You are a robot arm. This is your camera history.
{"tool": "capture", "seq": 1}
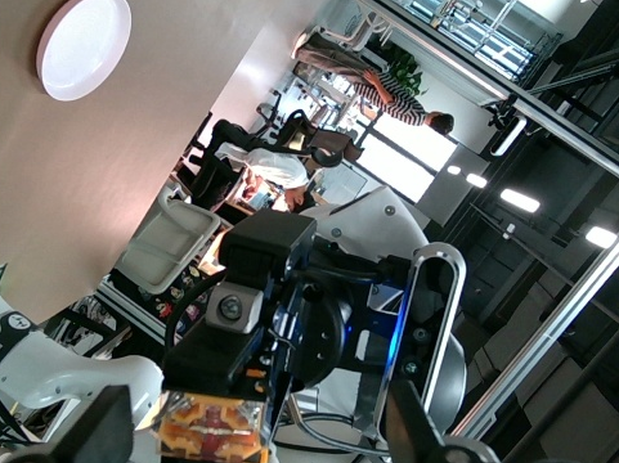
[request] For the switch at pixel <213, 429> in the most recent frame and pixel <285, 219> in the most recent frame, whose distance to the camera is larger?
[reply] Pixel <285, 219> in the most recent frame
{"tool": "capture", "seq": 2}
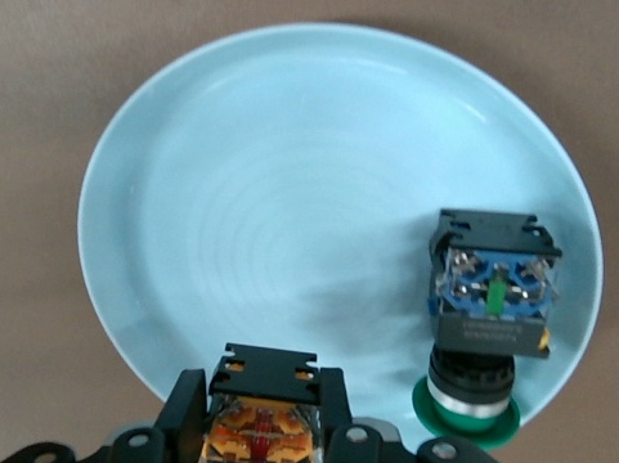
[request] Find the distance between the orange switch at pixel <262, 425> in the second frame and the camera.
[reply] 147 mm
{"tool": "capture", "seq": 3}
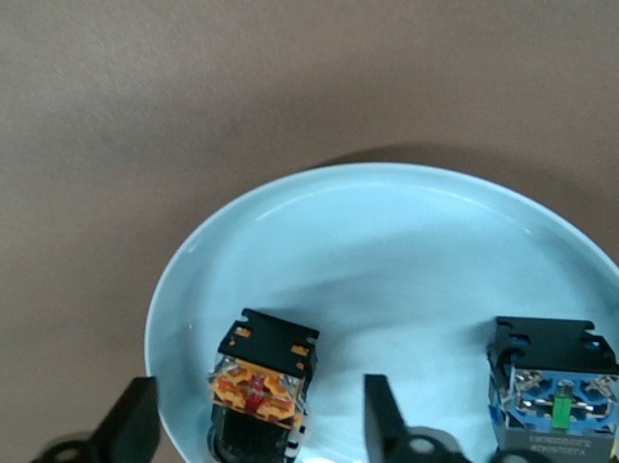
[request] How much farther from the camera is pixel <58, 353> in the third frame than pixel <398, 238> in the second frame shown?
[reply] 53 mm
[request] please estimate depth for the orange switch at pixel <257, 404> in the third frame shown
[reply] 182 mm
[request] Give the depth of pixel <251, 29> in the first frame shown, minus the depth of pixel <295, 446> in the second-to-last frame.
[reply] 1236 mm
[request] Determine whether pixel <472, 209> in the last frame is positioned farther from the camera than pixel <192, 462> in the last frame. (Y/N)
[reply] N
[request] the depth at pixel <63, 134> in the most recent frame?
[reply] 187 mm
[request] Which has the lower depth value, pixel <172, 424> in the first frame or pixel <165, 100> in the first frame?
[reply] Pixel <172, 424> in the first frame
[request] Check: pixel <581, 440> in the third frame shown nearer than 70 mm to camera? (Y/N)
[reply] N
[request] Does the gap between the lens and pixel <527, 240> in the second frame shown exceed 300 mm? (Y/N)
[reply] N
